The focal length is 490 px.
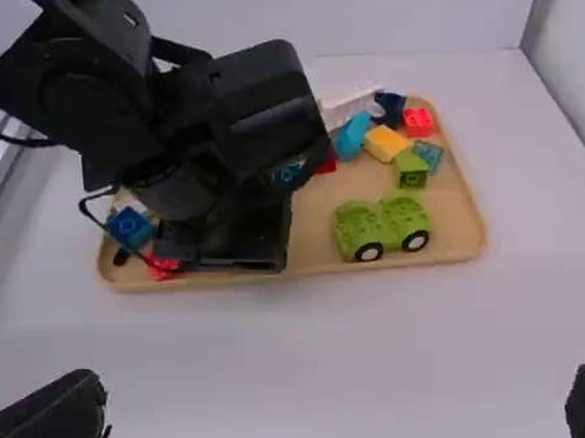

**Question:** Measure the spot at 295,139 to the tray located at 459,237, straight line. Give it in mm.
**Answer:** 272 millimetres

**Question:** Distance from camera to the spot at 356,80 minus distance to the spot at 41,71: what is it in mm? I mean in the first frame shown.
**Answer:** 473 millimetres

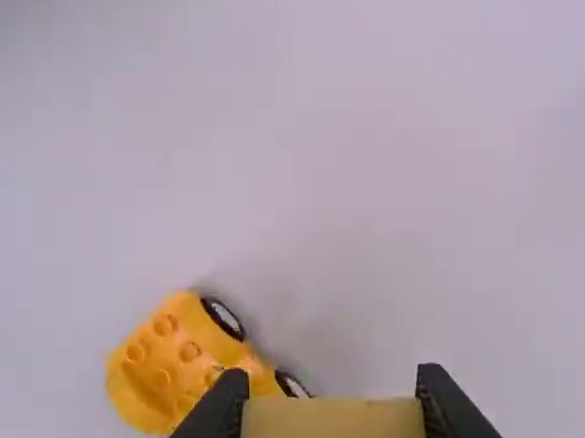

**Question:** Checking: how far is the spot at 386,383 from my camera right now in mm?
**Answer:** 233 millimetres

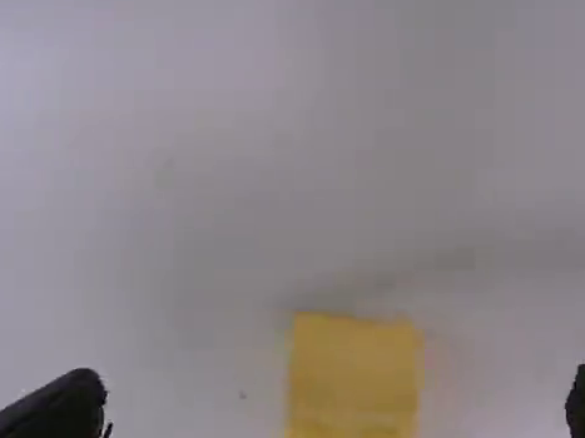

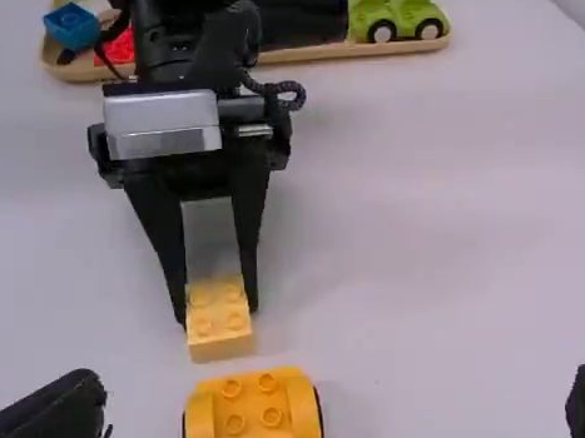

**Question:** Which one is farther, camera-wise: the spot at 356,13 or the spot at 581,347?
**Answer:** the spot at 356,13

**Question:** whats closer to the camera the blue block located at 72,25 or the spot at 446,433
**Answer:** the spot at 446,433

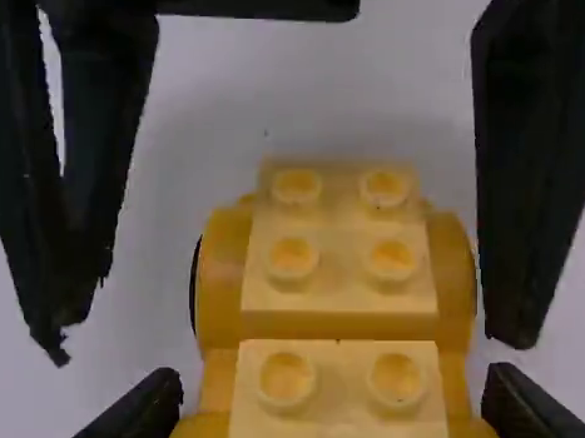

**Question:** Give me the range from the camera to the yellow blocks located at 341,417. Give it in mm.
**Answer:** 70 millimetres

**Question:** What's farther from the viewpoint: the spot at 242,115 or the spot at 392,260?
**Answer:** the spot at 242,115

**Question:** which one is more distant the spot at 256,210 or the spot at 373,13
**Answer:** the spot at 373,13

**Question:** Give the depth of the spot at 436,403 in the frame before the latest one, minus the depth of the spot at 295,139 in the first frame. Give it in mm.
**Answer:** -39 millimetres

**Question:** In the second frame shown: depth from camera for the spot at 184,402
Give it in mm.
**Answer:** 218 millimetres

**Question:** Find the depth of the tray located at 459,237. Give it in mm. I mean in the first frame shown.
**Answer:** 485 millimetres

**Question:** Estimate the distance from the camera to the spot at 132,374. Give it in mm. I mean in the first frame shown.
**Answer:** 413 millimetres

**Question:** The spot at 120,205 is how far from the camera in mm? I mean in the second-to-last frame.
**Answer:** 333 millimetres

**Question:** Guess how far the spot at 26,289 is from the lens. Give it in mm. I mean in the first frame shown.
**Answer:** 475 millimetres

